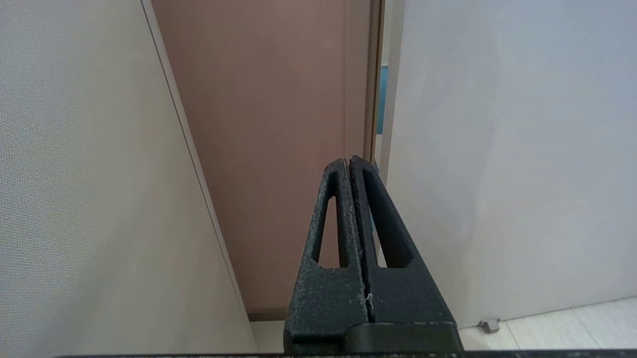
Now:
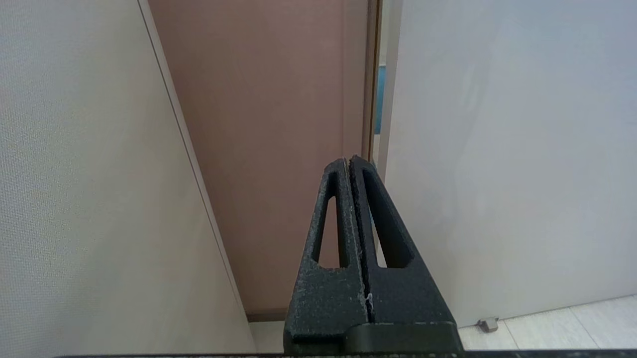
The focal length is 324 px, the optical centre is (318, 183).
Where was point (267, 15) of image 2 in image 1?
[270, 15]
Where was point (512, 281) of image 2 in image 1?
[514, 282]
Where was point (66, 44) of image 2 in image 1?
[70, 44]
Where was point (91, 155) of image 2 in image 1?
[94, 154]
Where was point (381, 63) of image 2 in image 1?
[383, 63]
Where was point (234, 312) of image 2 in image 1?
[235, 311]
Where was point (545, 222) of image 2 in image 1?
[547, 222]
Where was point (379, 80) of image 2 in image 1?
[381, 80]
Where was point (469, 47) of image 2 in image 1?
[471, 48]
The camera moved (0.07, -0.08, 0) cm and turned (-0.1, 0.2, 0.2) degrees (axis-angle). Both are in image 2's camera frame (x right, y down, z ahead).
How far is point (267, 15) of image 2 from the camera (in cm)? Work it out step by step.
In image 1: (270, 15)
Lens distortion: small
Corrected for the turn = (270, 15) rotated by (0.1, -0.2, -0.2) degrees = (268, 14)
Disparity in x = 268 − 267 = 1 px, too small to triangulate
Depth by eye ≈ 45.0 cm
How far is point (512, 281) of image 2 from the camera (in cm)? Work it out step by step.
In image 1: (514, 282)
Lens distortion: small
Corrected for the turn = (514, 282) rotated by (0.1, -0.2, -0.2) degrees = (513, 280)
Disparity in x = 513 − 512 = 1 px, too small to triangulate
Depth by eye ≈ 74.1 cm
